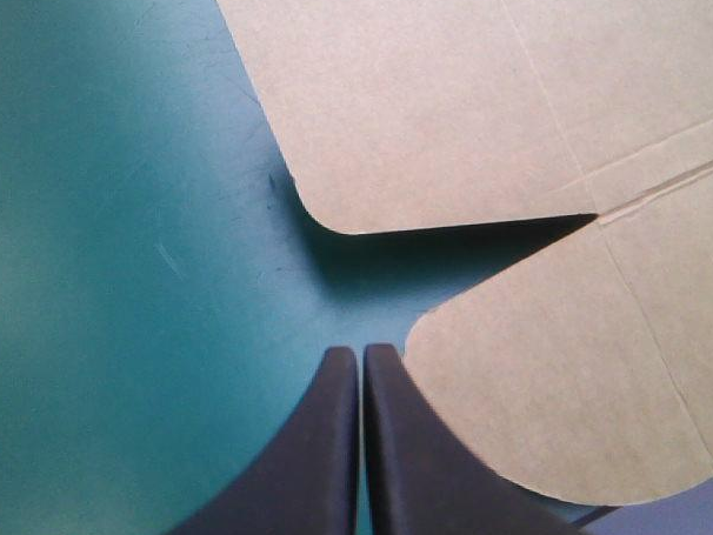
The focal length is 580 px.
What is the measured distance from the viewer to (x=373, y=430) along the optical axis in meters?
0.095

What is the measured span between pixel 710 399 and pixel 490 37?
0.171 meters

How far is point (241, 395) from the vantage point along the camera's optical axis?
233mm

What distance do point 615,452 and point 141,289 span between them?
198 mm

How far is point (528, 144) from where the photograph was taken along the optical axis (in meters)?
0.245

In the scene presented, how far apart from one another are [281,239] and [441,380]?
9.1cm

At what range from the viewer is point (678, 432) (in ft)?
0.735

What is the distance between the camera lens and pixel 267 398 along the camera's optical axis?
9.18 inches

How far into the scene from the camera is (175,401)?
23.2cm

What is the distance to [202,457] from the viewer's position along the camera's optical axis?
225 millimetres

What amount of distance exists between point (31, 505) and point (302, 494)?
0.196 m

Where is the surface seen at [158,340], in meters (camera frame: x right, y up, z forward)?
(-0.081, -0.030, 0.241)

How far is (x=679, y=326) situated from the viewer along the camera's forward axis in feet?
0.772

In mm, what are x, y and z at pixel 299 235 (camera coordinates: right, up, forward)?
(-25, 14, 258)

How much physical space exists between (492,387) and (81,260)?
0.180 metres

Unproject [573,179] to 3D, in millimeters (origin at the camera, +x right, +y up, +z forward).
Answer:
(92, 37, 245)

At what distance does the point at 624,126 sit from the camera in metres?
0.253

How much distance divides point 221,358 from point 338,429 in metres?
0.162
